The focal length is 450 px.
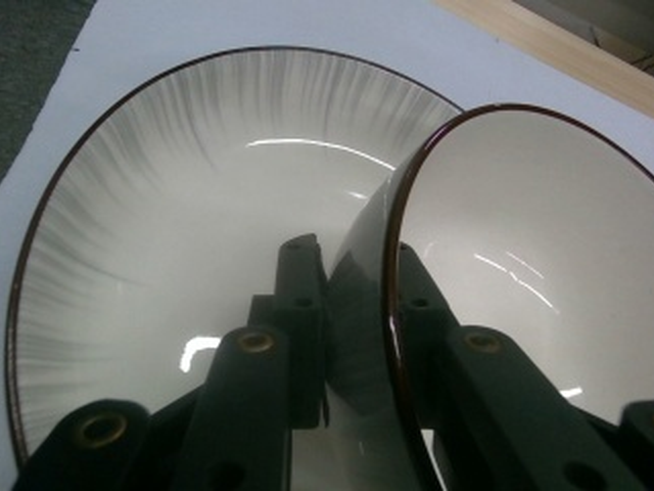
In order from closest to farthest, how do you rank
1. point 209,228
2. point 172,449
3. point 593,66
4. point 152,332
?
point 172,449, point 152,332, point 209,228, point 593,66

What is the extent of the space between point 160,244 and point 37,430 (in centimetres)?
6.0

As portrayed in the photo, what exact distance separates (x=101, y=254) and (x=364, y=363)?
73 millimetres

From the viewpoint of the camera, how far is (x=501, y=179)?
156 millimetres

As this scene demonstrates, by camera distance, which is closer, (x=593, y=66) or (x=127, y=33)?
(x=127, y=33)

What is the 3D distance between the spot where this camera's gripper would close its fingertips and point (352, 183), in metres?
0.07

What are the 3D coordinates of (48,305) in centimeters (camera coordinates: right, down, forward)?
(-6.0, 1.3, 9.2)

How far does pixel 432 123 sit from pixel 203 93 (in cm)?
8.9

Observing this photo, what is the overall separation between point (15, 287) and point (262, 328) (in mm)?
52

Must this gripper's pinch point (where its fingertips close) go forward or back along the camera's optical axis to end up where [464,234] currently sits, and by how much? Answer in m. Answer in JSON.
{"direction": "forward", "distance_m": 0.055}

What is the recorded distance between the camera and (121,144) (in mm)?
112

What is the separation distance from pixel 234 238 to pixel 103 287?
0.151ft

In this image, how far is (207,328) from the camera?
0.423 ft

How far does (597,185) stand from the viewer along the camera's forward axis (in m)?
0.16

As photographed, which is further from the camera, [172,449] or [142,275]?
[142,275]

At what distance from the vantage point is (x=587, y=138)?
145 millimetres

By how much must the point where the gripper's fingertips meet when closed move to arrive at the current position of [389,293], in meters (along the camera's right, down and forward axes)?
(0.008, 0.001, -0.036)

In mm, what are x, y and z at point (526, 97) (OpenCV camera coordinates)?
(114, -85, 260)

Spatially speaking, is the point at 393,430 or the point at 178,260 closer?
the point at 393,430

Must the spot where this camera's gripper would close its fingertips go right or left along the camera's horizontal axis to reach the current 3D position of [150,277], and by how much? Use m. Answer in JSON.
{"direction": "left", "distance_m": 0.053}

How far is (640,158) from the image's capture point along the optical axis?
0.29 metres

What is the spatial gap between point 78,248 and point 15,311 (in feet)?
0.08

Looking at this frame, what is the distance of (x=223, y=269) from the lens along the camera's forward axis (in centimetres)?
13.9

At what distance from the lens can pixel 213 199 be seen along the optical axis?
14.1 cm

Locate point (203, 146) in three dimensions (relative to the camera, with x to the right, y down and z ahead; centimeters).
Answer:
(-3.9, -3.1, 13.8)

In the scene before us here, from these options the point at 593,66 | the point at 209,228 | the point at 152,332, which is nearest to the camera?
the point at 152,332

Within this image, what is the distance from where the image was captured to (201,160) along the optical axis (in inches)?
5.44
